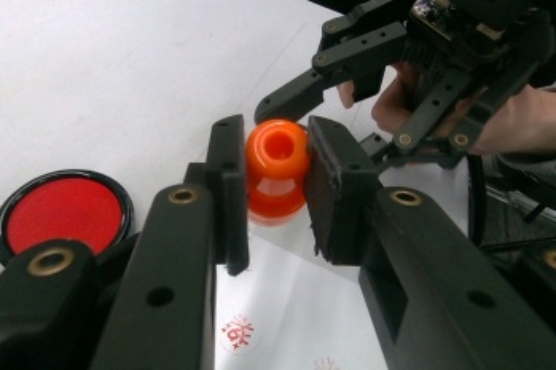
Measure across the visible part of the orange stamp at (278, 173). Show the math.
Real size ≈ 3.1 cm
Edges: (278, 120), (278, 220)
Size in the image = 220 - 120 = 100 px
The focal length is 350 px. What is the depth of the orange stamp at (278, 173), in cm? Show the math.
Distance = focal length · real size / size in the image = 350 · 3.1 / 100 = 10.8 cm
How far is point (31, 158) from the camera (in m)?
0.22
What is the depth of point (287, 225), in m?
0.23
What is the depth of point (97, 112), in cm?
25.1
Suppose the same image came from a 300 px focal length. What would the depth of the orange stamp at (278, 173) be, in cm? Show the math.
Distance = focal length · real size / size in the image = 300 · 3.1 / 100 = 9.3 cm
